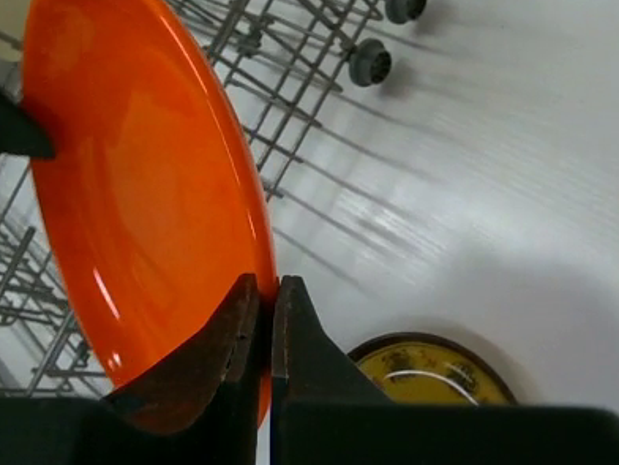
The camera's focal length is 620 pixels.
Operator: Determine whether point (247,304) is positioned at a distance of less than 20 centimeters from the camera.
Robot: Yes.
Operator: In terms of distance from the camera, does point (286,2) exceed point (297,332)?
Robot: Yes.
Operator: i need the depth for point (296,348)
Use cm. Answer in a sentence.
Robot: The depth of point (296,348) is 9.5 centimeters.
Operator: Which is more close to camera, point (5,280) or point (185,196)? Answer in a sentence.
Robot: In the depth comparison of point (5,280) and point (185,196), the closer one is point (185,196).
